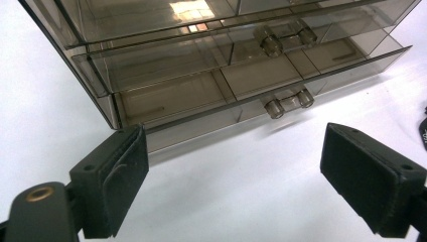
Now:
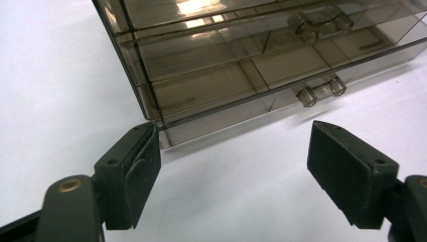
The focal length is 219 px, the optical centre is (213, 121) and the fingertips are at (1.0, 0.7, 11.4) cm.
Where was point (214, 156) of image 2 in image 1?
[181, 167]
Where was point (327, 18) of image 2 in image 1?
[293, 32]
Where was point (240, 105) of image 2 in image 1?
[209, 115]
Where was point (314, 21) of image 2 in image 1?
[279, 35]
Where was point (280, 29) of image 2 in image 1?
[246, 42]
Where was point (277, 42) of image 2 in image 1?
[247, 53]
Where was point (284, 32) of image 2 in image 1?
[251, 44]
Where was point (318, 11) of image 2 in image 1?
[284, 24]
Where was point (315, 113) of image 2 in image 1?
[285, 124]
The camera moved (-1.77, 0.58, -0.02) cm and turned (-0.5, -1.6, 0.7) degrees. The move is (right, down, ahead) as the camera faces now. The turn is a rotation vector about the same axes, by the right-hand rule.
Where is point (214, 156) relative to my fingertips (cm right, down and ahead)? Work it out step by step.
In image 1: (181, 167)
Lens distortion: small
Corrected for the turn = (181, 167) rotated by (0.5, 1.6, -0.7) degrees = (188, 165)
Shift in x = 188 − 214 = -26 px
Pixels from centre = 188 − 213 = -25 px
Depth = (focal length × move right − pixels from centre × move ahead) / shift = (219 × (-1.77) − (-25) × (-0.02)) / (-26) = (-387.63 − 0.5) / (-26) = -388.13 / (-26) = 14.9 cm
Right of the camera = (x − centre x) × depth / focal length = (214 − 213) × 14.9 / 219 = 0.1 cm
Down from the camera = (y − centre y) × depth / focal length = (156 − 121) × 14.9 / 219 = 2.4 cm
From the fingertips = (right, down, depth) − fingertips = (0.1, 2.4, 14.9) − (1.0, 0.7, 11.4) = (-0.9, 1.7, 3.5) cm
Is that point where the fingertips would close? no
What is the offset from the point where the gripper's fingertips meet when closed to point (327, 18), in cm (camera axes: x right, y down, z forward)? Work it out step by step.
In image 1: (293, 32)
Lens distortion: small
Corrected for the turn = (293, 32) rotated by (0.5, 1.6, -0.7) degrees = (299, 28)
Shift in x = 299 − 327 = -28 px
Pixels from centre = 299 − 213 = 86 px
Depth = (focal length × move right − pixels from centre × move ahead) / shift = (219 × (-1.77) − 86 × (-0.02)) / (-28) = (-387.63 − (-1.72)) / (-28) = -385.91 / (-28) = 13.8 cm
Right of the camera = (x − centre x) × depth / focal length = (327 − 213) × 13.8 / 219 = 7.2 cm
Down from the camera = (y − centre y) × depth / focal length = (18 − 121) × 13.8 / 219 = -6.5 cm
From the fingertips = (right, down, depth) − fingertips = (7.2, -6.5, 13.8) − (1.0, 0.7, 11.4) = (6.2, -7.2, 2.4) cm
Is that point where the fingertips would close? no
